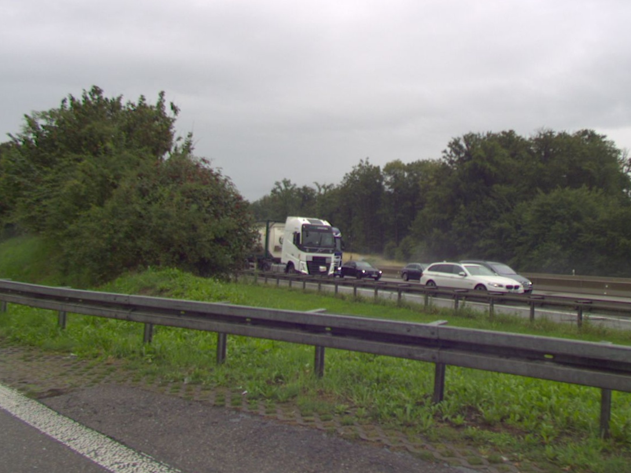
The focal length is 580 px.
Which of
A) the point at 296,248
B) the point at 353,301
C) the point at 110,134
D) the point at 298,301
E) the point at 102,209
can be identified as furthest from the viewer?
the point at 296,248

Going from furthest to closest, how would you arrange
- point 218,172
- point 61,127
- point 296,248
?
point 296,248
point 61,127
point 218,172

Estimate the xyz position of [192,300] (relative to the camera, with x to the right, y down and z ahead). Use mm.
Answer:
(-2153, 1085, 10380)

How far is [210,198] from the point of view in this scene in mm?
14124

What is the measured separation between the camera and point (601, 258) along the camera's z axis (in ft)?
242

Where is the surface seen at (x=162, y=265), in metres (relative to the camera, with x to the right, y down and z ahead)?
(-3.22, 0.59, 12.56)

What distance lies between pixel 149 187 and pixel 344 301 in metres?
9.30

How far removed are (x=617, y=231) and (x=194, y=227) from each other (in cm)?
7387

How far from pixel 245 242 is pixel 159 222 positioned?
2.34 metres

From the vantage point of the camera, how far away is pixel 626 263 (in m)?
72.5

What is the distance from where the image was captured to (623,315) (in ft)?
39.1

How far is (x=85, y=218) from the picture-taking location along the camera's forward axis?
1497 cm

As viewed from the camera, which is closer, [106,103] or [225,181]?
[225,181]

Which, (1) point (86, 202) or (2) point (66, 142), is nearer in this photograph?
(1) point (86, 202)

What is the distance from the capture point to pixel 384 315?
56.8 feet

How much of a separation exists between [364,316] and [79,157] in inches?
356

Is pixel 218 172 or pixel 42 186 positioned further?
pixel 42 186

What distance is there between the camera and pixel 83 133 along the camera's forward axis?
15.6 meters

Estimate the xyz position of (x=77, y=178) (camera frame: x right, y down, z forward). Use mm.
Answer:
(-6047, -1449, 15256)

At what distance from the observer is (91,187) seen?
14434 mm

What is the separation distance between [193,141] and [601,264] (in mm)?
70246

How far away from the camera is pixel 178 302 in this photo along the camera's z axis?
1044cm

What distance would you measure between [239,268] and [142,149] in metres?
4.61
